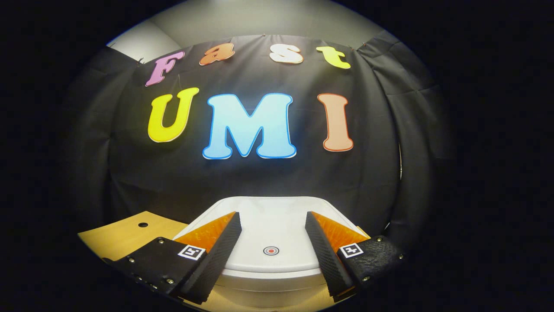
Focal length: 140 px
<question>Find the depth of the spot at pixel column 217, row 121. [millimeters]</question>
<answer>It's about 478 mm away.</answer>
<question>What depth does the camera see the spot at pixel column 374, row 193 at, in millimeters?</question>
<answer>It's roughly 527 mm from the lens.</answer>
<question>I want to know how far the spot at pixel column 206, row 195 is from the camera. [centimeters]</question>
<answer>Roughly 47.9 cm.</answer>
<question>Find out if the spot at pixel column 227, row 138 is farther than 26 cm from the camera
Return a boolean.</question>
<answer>True</answer>
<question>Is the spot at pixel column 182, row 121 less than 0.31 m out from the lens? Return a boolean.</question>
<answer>False</answer>
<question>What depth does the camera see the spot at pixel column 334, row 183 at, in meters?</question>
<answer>0.520 m from the camera.</answer>
